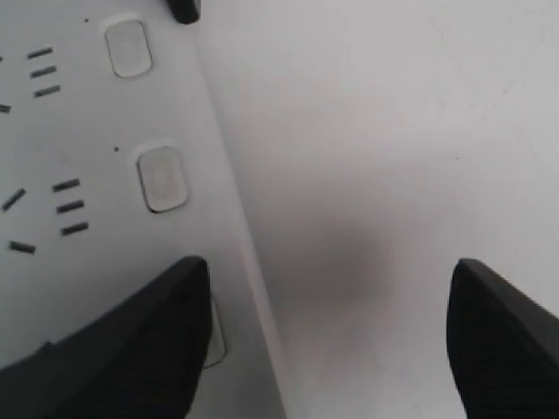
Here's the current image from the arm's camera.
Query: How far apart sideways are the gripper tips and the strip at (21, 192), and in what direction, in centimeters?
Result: Left: 8.3 cm
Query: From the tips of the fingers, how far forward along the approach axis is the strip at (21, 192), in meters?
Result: 0.034 m
